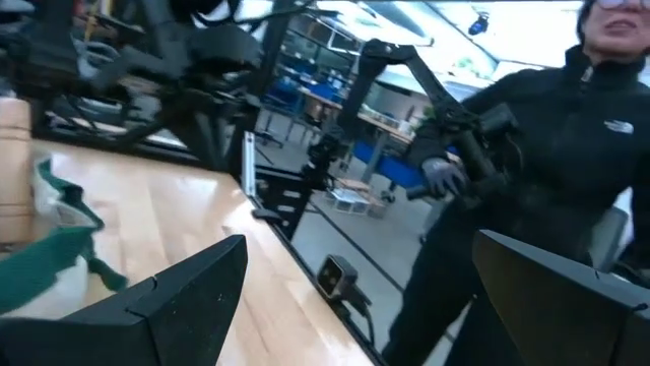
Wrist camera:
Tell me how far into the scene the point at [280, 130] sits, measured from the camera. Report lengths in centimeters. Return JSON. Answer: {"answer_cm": 495}
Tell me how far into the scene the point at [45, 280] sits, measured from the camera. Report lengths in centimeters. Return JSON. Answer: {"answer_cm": 12}
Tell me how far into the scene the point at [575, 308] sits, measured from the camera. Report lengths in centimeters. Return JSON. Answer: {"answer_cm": 7}
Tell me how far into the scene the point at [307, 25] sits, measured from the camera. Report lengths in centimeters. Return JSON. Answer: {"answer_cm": 464}
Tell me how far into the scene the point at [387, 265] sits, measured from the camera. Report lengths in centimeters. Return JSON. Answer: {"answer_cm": 268}
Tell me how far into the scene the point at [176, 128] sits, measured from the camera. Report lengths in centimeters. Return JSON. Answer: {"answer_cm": 33}
